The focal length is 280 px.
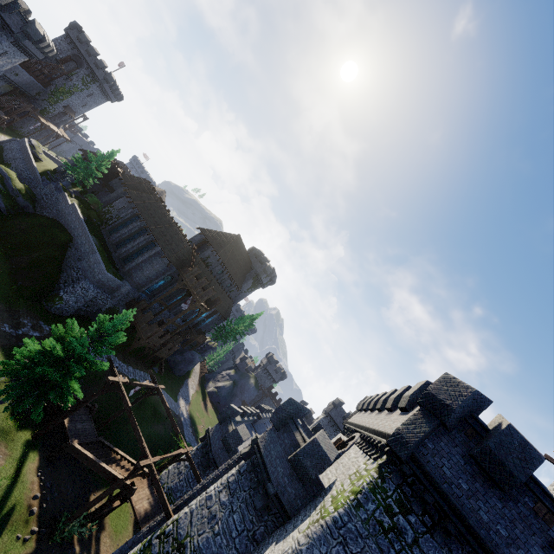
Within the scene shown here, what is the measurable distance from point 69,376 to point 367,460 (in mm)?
18569

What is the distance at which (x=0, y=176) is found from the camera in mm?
34562

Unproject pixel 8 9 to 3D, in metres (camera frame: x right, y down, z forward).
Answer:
(-27.40, -27.22, 28.23)

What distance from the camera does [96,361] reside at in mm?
19828

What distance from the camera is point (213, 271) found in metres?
49.7

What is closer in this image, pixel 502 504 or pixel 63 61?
pixel 502 504

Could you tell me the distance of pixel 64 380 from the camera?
17.4 metres

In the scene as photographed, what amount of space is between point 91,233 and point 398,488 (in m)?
42.5

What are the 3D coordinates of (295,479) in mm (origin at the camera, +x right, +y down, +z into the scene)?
(938, 10231, 13961)

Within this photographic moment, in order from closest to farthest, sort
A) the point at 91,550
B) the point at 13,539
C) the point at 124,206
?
1. the point at 13,539
2. the point at 91,550
3. the point at 124,206

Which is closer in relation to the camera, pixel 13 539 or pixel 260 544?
pixel 260 544

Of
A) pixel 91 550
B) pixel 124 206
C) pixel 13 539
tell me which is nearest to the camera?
pixel 13 539

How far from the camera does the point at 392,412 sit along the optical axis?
16.0 m

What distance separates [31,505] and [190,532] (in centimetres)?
1059

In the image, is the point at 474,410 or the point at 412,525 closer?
the point at 412,525

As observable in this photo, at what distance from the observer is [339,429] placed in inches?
2149

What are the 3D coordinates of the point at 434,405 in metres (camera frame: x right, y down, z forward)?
(6.24, 5.08, 10.94)

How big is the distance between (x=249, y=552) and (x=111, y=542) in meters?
15.4

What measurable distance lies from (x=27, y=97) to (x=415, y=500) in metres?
85.1

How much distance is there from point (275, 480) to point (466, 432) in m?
9.26

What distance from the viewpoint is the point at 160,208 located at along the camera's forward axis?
42438 millimetres

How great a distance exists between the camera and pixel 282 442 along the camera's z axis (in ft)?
51.8

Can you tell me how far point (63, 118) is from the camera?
65.2 meters
